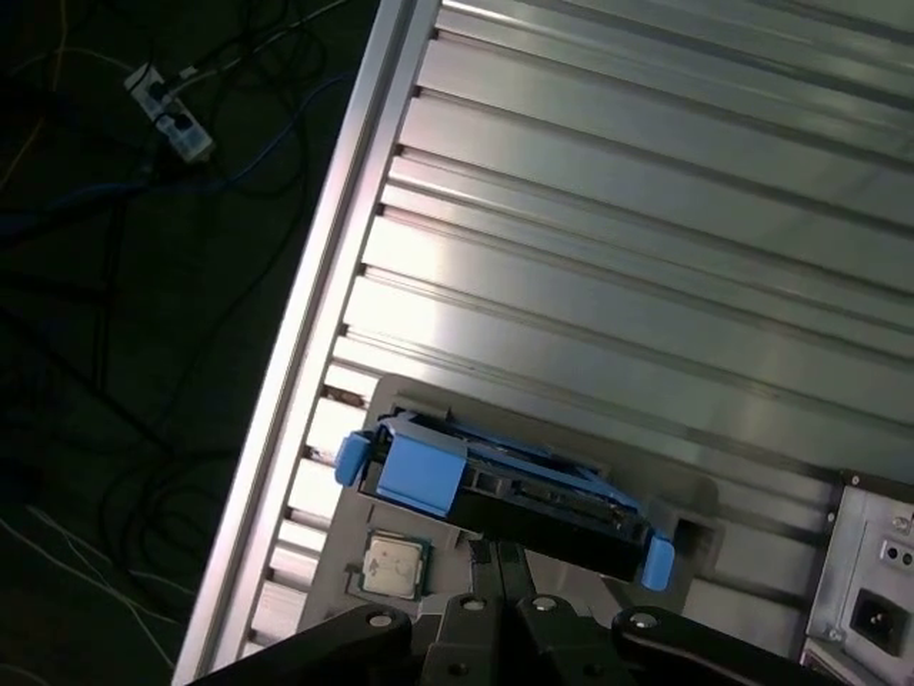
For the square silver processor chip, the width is 0.036 m.
